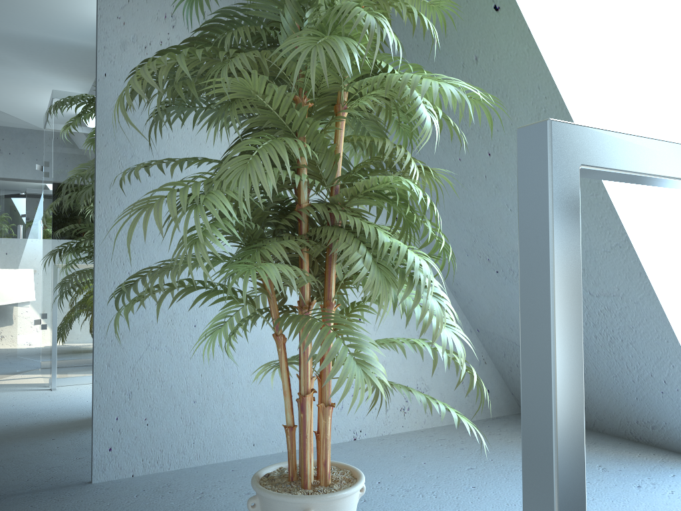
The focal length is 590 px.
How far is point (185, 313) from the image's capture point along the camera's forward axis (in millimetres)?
2384

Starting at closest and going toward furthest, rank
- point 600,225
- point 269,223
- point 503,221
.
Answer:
1. point 269,223
2. point 600,225
3. point 503,221

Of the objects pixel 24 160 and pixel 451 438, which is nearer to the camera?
pixel 24 160

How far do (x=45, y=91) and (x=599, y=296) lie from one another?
2.24m

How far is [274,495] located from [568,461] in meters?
1.11

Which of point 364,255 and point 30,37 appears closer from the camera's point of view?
point 364,255

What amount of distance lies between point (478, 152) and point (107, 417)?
1.75 meters

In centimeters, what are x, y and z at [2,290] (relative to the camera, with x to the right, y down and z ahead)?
(-119, 12, 208)

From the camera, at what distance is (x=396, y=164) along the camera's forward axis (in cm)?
274

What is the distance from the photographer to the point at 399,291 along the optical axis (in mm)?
1253

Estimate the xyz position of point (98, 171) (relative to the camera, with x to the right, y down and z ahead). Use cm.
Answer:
(-92, -32, 224)

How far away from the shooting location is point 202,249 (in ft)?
3.60

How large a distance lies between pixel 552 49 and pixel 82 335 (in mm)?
1925

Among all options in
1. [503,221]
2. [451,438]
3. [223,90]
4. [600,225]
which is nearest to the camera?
[223,90]

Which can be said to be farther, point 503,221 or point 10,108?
point 503,221

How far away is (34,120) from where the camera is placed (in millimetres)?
2152

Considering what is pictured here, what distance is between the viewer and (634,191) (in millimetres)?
2061

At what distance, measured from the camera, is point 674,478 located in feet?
7.28

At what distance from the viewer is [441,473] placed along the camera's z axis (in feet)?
7.50

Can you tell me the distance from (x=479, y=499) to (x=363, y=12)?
1.64 meters

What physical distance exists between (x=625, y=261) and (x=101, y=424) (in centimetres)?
202

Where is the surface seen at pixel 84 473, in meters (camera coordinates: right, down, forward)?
(-0.95, 0.81, 2.19)

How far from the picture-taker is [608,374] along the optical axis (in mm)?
2563
